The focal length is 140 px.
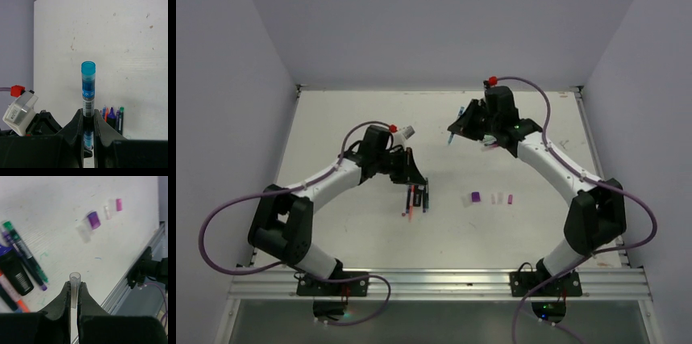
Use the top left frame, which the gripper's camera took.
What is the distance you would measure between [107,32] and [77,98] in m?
0.231

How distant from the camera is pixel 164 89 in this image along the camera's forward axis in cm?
27.7

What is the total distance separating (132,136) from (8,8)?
71.6 centimetres

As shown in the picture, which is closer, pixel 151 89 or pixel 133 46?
pixel 151 89

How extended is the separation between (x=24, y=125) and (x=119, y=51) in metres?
0.272

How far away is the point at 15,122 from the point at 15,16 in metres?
0.603

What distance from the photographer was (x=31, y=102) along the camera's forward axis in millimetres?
224

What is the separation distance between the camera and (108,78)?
0.380 m

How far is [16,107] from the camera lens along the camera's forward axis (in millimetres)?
212

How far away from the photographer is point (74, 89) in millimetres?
485

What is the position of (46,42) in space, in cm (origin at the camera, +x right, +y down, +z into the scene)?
(-16.5, -18.1, 61.4)

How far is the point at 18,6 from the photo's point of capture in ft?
2.141

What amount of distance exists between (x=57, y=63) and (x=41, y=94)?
19.5cm

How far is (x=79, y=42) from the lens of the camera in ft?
1.503

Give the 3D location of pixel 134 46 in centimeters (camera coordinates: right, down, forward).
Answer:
(11.9, -9.0, 32.2)

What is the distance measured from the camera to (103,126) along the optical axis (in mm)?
96

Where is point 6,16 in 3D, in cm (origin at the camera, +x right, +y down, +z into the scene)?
(-34.3, -30.0, 62.3)

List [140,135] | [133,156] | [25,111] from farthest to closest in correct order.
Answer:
[140,135] > [25,111] > [133,156]

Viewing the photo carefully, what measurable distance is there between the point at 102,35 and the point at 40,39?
375 mm

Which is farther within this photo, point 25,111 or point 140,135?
point 140,135

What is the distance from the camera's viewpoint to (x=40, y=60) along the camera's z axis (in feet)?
2.158

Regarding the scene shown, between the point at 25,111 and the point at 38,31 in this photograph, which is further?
the point at 38,31

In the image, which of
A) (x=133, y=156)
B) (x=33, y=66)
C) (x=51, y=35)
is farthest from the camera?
(x=33, y=66)
